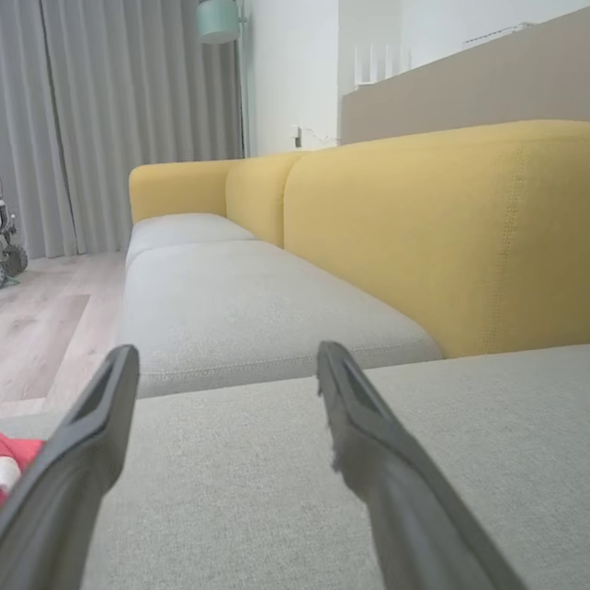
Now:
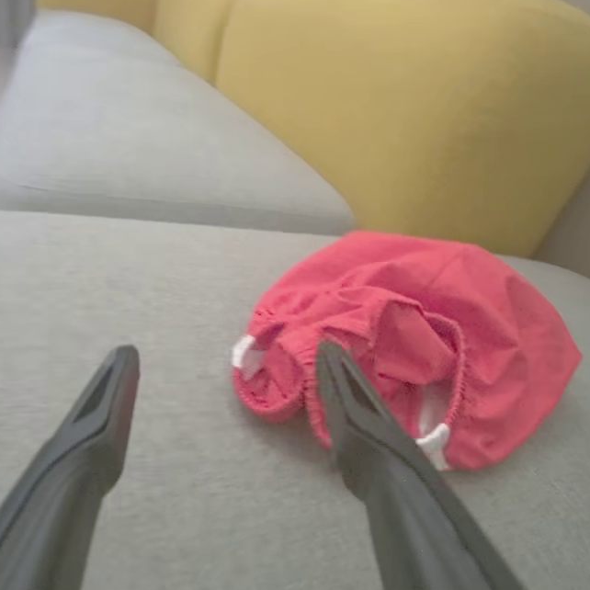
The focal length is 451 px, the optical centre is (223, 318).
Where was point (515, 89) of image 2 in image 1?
[539, 203]
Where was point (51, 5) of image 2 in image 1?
[144, 217]
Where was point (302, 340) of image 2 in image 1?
hidden
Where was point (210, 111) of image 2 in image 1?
[284, 275]
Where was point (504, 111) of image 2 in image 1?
[537, 222]
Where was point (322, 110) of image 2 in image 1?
[379, 252]
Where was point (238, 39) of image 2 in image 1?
[296, 207]
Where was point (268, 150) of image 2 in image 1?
[339, 297]
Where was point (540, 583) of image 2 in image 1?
out of view
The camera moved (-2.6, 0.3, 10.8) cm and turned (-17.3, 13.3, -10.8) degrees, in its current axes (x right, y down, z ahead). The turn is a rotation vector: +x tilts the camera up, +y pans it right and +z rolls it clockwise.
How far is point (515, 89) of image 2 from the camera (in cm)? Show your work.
Match in image 1: (539, 203)
Lens distortion: too large to triangulate
Estimated depth ≈ 57.7 cm
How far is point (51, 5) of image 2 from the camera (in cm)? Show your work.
Match in image 1: (144, 217)
Lens distortion: too large to triangulate
Estimated depth ≈ 229.1 cm
